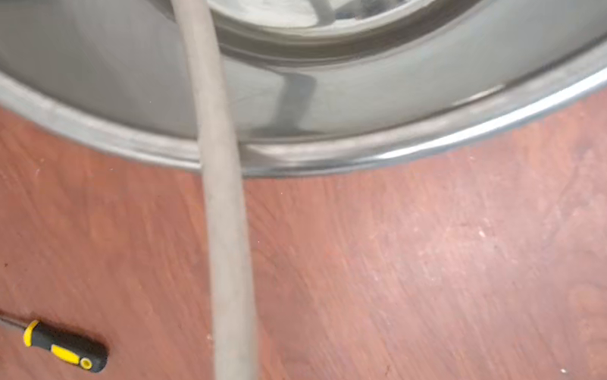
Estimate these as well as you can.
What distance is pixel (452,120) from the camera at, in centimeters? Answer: 10.6 centimeters.
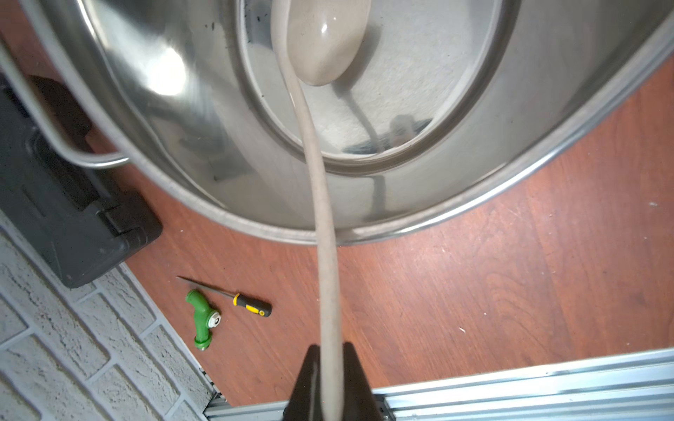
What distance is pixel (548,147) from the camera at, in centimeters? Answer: 7.8 centimeters.
